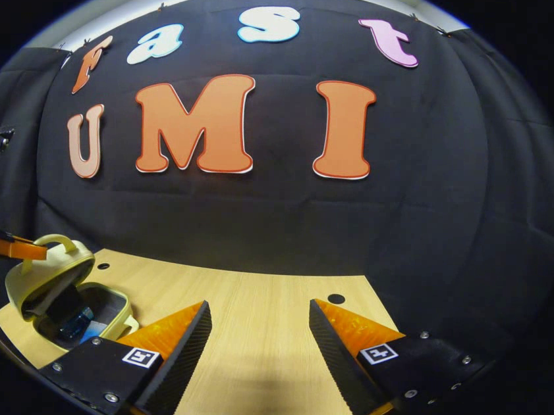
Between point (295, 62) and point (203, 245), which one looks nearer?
point (295, 62)

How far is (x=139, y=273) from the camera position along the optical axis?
1.933 ft

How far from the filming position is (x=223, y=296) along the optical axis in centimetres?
54.3

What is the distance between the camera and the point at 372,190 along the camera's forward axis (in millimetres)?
539

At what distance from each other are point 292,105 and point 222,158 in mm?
236

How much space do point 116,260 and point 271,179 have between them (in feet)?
2.304

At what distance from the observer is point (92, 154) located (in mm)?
504

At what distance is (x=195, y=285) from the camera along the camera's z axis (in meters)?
0.581

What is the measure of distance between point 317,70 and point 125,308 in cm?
80.9

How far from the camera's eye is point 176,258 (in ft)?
2.170

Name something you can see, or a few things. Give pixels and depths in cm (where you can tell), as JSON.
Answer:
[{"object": "suitcase", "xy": [52, 279]}, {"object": "table", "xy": [253, 339], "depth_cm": 39.4}]

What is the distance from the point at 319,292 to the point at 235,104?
2.104 ft

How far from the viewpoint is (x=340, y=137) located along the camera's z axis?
49.0 cm

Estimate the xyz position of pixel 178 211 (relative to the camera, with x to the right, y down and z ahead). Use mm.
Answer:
(-293, 12, 584)

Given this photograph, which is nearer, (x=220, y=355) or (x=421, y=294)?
(x=220, y=355)

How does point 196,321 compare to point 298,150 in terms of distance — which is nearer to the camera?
point 196,321

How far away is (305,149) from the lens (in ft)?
1.665

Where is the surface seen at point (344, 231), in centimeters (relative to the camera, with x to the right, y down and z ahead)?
(19.9, 7.7, 59.2)
